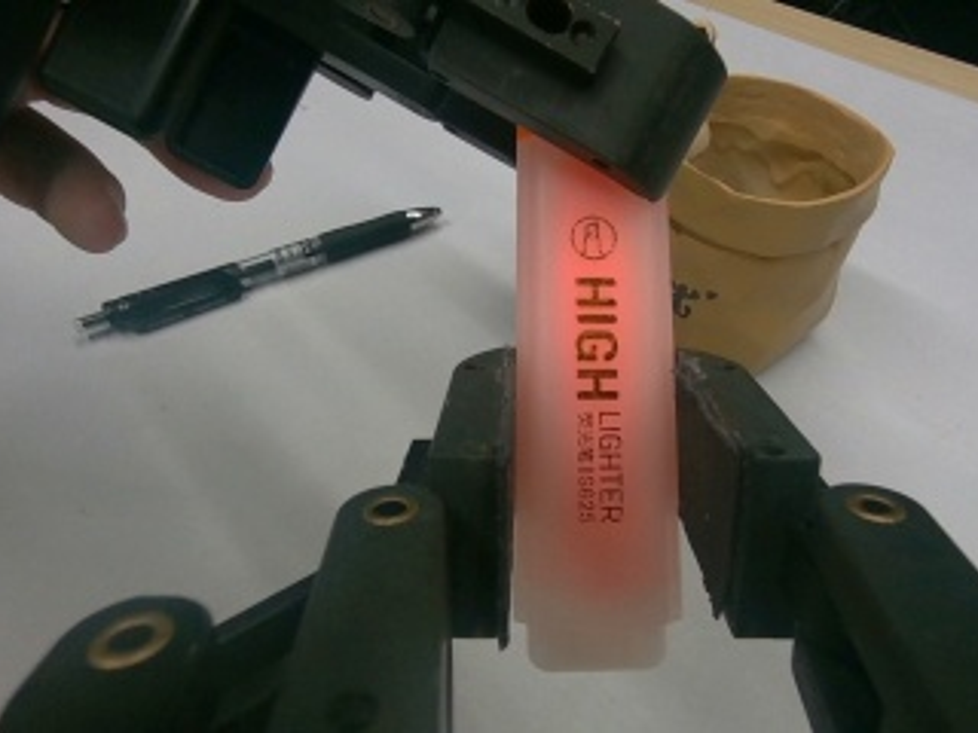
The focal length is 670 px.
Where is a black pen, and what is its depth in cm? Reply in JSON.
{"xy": [258, 273], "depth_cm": 26.6}
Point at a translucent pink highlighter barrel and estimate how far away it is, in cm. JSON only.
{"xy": [594, 444], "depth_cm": 8.4}
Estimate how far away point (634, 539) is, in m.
0.086
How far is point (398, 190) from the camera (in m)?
0.317
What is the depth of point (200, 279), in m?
0.258
